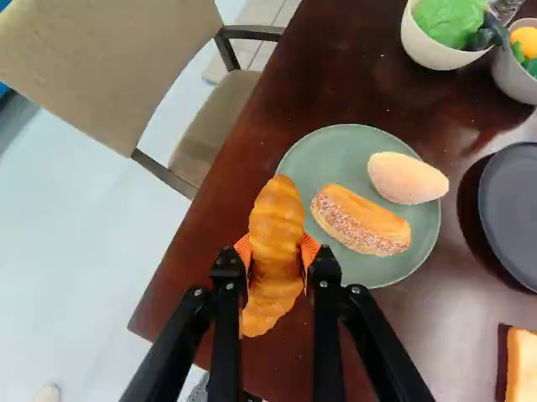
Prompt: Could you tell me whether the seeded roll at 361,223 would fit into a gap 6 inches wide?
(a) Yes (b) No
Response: a

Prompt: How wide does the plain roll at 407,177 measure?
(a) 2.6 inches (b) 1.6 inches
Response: a

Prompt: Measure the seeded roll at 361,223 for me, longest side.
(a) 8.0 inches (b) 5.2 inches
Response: b

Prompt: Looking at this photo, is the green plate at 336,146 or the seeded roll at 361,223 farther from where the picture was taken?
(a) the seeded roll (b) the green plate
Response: b

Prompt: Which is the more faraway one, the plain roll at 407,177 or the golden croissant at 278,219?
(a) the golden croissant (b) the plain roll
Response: b

